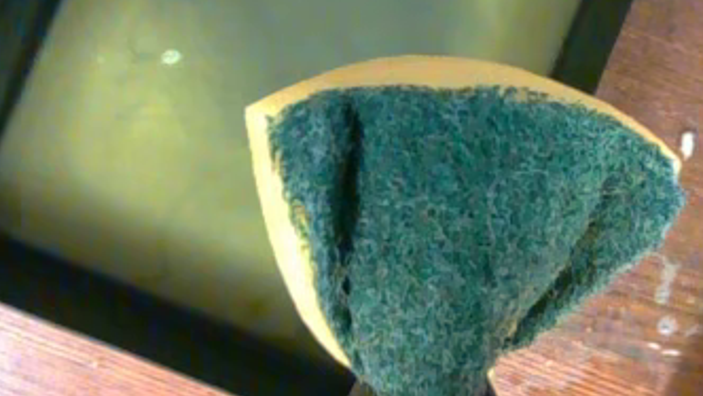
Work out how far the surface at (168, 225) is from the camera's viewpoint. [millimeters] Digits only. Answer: 255
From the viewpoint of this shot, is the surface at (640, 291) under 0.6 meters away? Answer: yes
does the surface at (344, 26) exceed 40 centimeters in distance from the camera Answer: no
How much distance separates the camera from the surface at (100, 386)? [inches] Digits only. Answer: 10.3
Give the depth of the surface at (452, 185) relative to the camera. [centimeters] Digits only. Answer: 7.2
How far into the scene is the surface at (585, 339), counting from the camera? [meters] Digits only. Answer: 0.256
